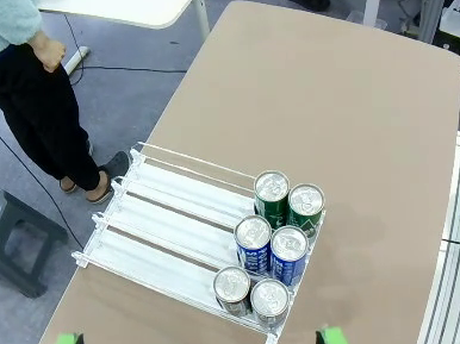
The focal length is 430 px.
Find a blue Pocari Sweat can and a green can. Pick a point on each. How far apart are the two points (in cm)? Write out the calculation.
Blue Pocari Sweat can: at (254, 231), depth ≈ 58.5 cm
Green can: at (269, 185), depth ≈ 61.4 cm
Difference in the image plane ≈ 7.0 cm
Depth difference = 61.4 − 58.5 = 2.9 cm
Total distance = √(difference in the image plane² + depth difference²) = √(7.0² + 2.9²) = 7.6 cm
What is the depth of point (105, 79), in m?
2.22
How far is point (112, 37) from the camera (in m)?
2.35
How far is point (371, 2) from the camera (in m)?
1.71
